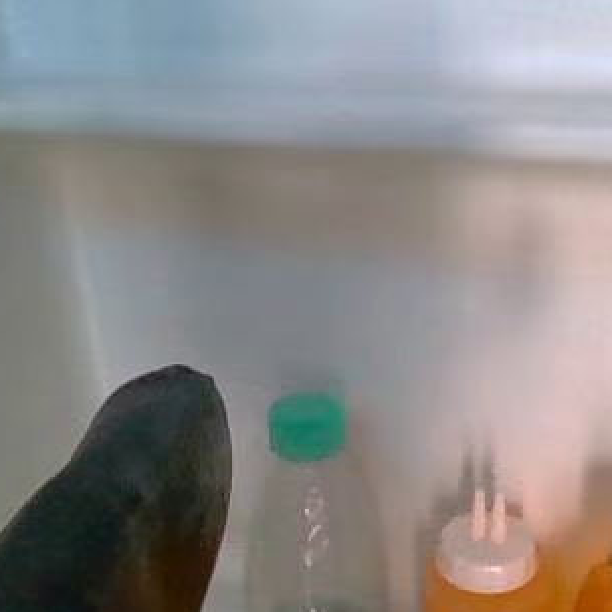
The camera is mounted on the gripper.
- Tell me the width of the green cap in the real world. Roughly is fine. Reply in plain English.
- It measures about 3 cm.
